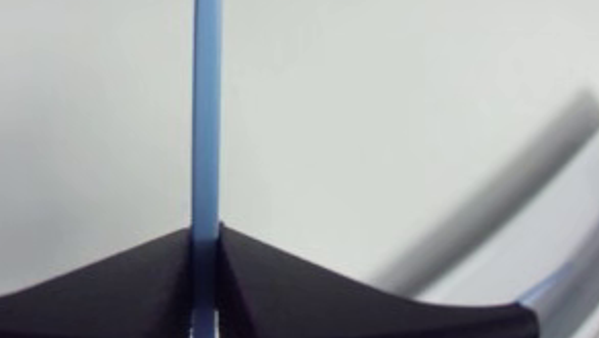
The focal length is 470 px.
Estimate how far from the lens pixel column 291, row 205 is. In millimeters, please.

Roughly 277 mm

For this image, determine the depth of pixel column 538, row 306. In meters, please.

Roughly 0.281 m

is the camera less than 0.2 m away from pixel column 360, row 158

No

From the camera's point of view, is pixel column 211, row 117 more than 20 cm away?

No

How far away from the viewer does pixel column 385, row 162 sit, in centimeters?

Roughly 29.8 cm

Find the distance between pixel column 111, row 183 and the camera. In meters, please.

Roughly 0.260 m

